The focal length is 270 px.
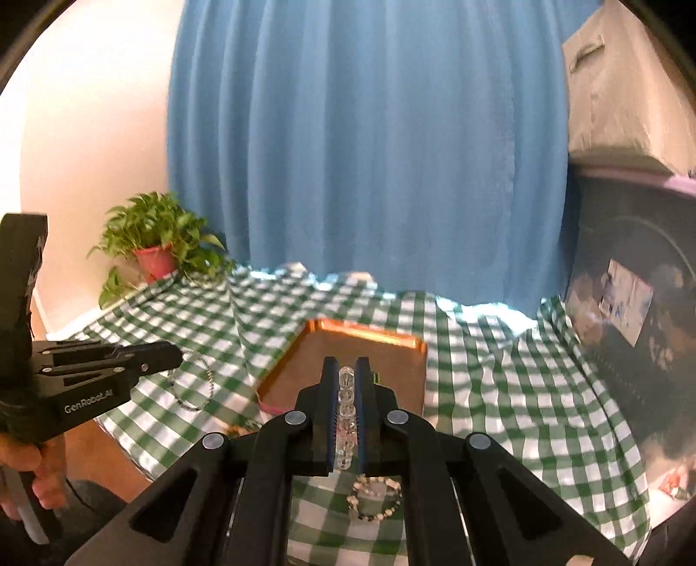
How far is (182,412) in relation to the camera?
0.328 meters

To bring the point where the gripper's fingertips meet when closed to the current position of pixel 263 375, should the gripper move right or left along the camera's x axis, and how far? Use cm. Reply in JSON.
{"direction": "left", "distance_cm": 14.1}

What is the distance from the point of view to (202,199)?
0.757 m

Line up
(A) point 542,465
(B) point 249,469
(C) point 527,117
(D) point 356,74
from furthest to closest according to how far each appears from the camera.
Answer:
1. (D) point 356,74
2. (C) point 527,117
3. (A) point 542,465
4. (B) point 249,469

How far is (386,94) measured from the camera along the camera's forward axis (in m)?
0.486

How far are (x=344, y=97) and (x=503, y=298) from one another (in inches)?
25.75

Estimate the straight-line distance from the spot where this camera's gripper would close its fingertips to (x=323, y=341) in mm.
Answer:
405

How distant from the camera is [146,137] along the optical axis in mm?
622

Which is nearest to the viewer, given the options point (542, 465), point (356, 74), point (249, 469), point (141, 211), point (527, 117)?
point (249, 469)

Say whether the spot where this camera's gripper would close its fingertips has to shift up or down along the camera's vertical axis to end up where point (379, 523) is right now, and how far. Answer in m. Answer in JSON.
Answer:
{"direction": "down", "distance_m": 0.212}

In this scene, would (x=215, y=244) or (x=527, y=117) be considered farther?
(x=215, y=244)

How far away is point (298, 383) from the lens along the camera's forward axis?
42.0cm

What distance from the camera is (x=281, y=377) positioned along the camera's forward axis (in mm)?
430

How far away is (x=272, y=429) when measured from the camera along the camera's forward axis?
67mm

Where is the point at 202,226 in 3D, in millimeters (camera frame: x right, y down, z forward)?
(-457, -219, 740)

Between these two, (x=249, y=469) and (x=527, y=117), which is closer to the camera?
(x=249, y=469)

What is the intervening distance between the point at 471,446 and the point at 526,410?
41.7cm

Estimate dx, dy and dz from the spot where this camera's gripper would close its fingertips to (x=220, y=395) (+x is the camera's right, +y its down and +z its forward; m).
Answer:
(-0.202, 0.122, 0.243)

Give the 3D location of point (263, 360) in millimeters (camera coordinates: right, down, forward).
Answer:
(-150, 116, 455)

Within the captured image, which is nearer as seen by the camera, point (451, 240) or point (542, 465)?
point (542, 465)

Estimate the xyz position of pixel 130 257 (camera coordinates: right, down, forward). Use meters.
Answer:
(-0.688, -0.122, 0.638)

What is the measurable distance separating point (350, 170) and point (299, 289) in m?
0.349

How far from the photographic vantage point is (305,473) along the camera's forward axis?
6.0 cm

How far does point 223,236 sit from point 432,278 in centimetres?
65.6

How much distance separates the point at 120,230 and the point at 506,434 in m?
0.995

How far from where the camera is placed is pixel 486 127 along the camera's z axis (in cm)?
43.5

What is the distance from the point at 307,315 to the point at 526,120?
69.5 centimetres
